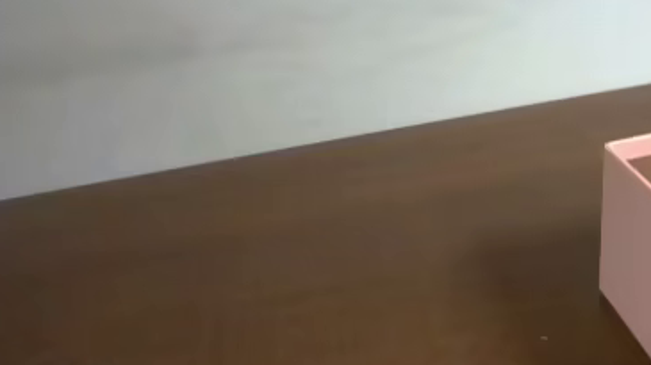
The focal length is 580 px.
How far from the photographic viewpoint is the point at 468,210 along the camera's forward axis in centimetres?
45.2

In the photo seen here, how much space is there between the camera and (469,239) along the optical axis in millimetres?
417

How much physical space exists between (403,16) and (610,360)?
1.290 ft

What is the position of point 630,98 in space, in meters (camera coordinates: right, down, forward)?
(0.318, -0.088, 0.568)

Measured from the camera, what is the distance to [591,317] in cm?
32.1

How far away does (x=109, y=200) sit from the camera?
2.026ft

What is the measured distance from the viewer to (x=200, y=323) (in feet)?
1.33

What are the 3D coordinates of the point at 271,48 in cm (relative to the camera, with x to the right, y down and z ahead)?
(-5.1, -13.3, 59.4)

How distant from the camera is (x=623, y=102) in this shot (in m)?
0.57

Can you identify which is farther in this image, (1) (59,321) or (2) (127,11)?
(2) (127,11)

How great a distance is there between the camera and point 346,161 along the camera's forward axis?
58.1cm

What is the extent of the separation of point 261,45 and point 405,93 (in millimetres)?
155

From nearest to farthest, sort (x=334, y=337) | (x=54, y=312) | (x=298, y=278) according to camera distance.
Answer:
(x=334, y=337) → (x=298, y=278) → (x=54, y=312)

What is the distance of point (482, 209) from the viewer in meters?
0.45

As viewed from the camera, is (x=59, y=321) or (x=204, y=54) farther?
(x=204, y=54)

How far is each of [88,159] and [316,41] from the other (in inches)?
10.87

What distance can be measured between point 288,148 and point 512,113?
24.4 centimetres

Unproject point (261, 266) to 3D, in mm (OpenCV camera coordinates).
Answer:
(-47, 64, 450)

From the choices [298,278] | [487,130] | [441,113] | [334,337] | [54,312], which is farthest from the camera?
[441,113]

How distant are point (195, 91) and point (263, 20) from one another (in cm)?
10.3

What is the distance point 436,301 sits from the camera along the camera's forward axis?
36.7cm

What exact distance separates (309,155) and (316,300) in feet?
0.79

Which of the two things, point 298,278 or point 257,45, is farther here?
point 257,45
